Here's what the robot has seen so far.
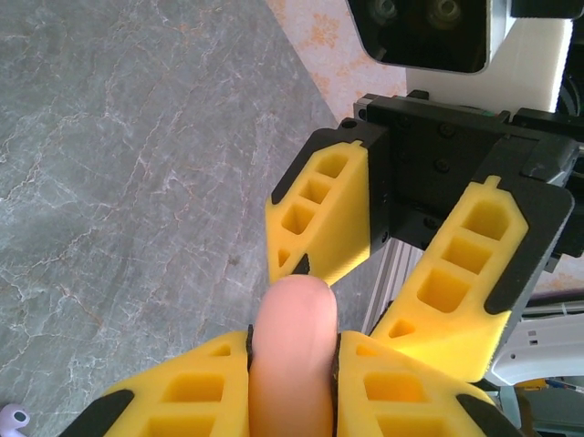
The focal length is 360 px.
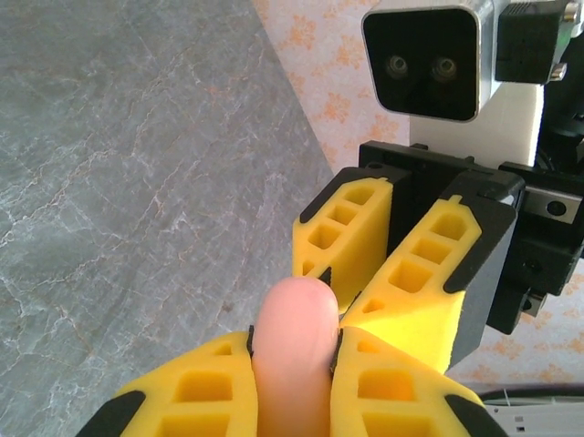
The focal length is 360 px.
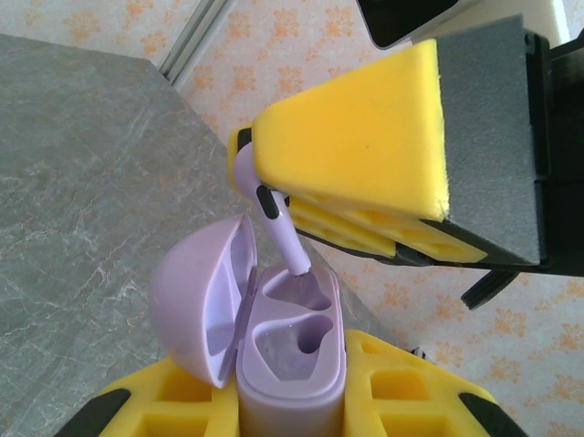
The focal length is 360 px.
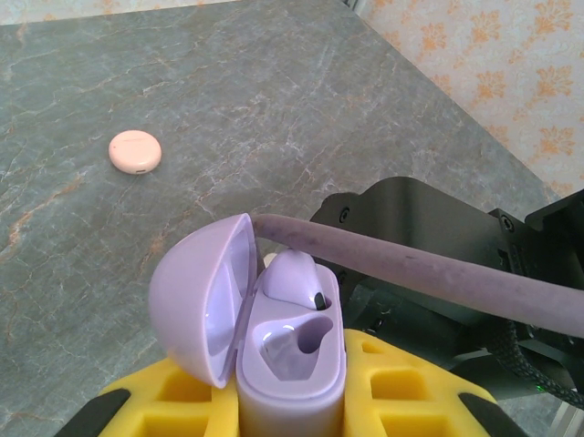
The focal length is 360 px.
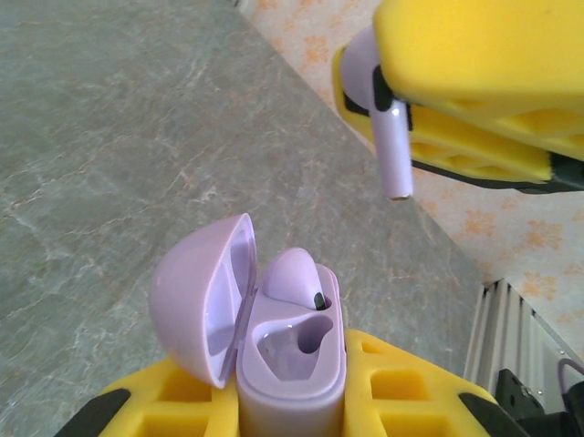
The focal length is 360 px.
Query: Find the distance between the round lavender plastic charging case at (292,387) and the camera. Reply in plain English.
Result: The camera's distance to the round lavender plastic charging case at (292,387) comes out to 60 mm.
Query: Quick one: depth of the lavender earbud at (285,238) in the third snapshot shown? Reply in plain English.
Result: The z-distance from the camera to the lavender earbud at (285,238) in the third snapshot shown is 80 mm.
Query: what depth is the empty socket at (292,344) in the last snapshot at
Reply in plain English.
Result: The empty socket at (292,344) in the last snapshot is at a depth of 73 mm.
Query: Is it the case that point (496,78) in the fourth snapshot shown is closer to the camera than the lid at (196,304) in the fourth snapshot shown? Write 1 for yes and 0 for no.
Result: 0
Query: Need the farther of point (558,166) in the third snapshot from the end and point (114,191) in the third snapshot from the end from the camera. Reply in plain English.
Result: Of point (558,166) in the third snapshot from the end and point (114,191) in the third snapshot from the end, the more distant from the viewpoint is point (114,191) in the third snapshot from the end.
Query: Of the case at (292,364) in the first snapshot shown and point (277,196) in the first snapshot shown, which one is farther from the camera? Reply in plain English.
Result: From the camera's viewpoint, the farther of point (277,196) in the first snapshot shown and the case at (292,364) in the first snapshot shown is point (277,196) in the first snapshot shown.
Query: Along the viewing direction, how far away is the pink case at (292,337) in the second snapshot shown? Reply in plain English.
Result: The distance from the camera to the pink case at (292,337) in the second snapshot shown is 78 mm.
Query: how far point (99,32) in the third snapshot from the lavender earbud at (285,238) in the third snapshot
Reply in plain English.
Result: The distance of point (99,32) in the third snapshot from the lavender earbud at (285,238) in the third snapshot is about 634 mm.
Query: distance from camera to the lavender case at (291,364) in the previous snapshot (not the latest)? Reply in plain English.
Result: In camera coordinates, the lavender case at (291,364) in the previous snapshot (not the latest) has a depth of 70 mm.
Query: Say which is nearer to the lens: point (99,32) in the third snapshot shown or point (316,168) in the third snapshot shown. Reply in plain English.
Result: Of point (99,32) in the third snapshot shown and point (316,168) in the third snapshot shown, the camera is closer to point (316,168) in the third snapshot shown.
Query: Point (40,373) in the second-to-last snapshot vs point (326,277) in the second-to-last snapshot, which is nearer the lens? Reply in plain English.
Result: Measured from the camera, the closer of point (40,373) in the second-to-last snapshot and point (326,277) in the second-to-last snapshot is point (326,277) in the second-to-last snapshot.
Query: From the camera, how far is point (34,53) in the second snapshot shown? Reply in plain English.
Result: The distance between the lens and point (34,53) in the second snapshot shown is 279 mm.
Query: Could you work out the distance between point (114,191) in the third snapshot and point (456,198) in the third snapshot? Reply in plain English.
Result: The segment joining point (114,191) in the third snapshot and point (456,198) in the third snapshot has a length of 415 mm.
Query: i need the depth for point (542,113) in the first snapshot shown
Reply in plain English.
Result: The camera is separated from point (542,113) in the first snapshot shown by 120 mm.
